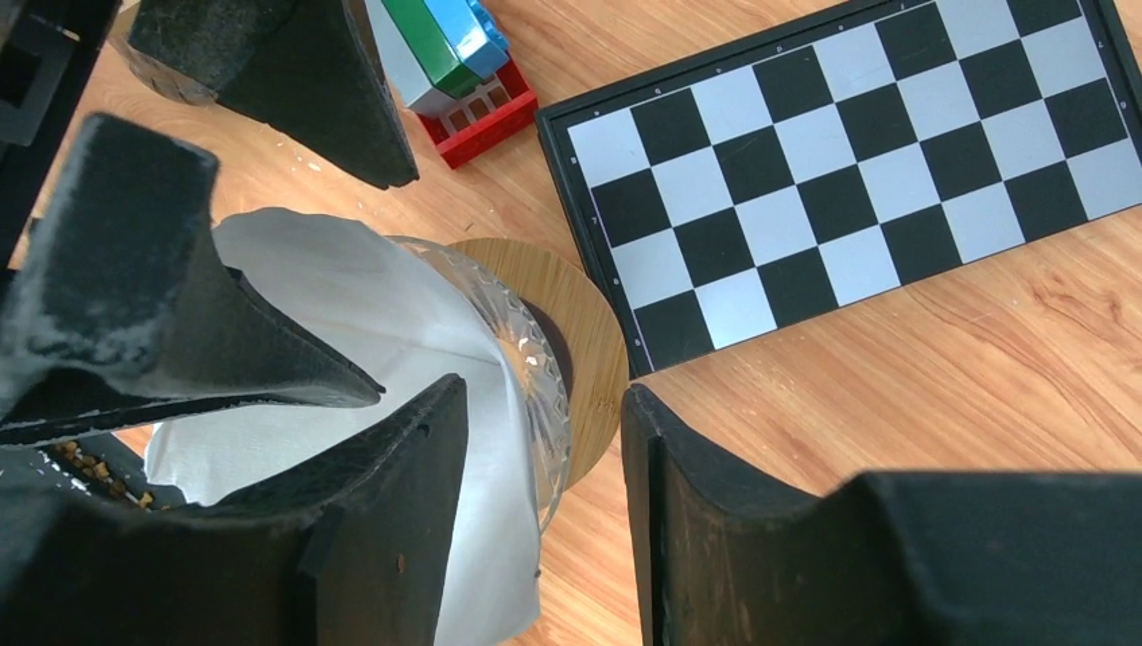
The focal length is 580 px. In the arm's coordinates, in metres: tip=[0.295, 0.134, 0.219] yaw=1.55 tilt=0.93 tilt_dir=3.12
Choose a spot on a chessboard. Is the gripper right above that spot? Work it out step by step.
Chessboard: at (893, 137)
Spot straight below the gripper: (558, 368)
Gap right in the image ≈ 0.185 m
Gap up in the image ≈ 0.125 m
Image right, in the arm's axes = (cos(yaw), sin(yaw)) = (cos(1.55), sin(1.55)) = (0.021, 1.000)
Image up, in the arm's axes = (-sin(yaw), cos(yaw)) = (-1.000, 0.021)
Move = gap right × image right + gap up × image up = 0.185 × (0.021, 1.000) + 0.125 × (-1.000, 0.021) = (-0.121, 0.188) m
Target = tip + move = (0.295, 0.134) + (-0.121, 0.188) = (0.174, 0.322) m
Distance to move = √((-0.121)² + 0.188²) = 0.224 m
Lined up (within 0.02 m)? 0.224 ≥ 0.02, so no
